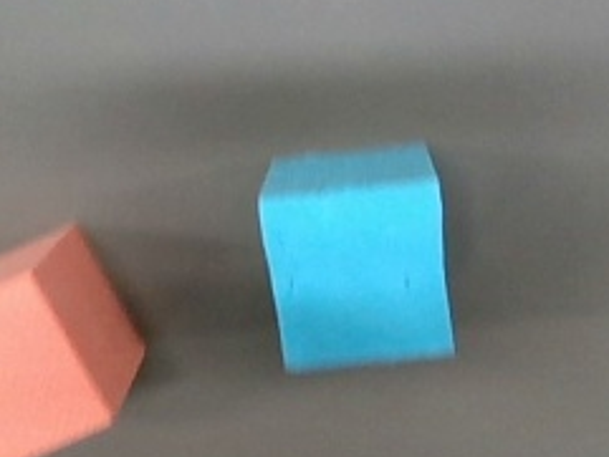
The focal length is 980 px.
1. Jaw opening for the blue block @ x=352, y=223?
5.7 cm.
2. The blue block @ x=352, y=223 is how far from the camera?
31.9 cm.
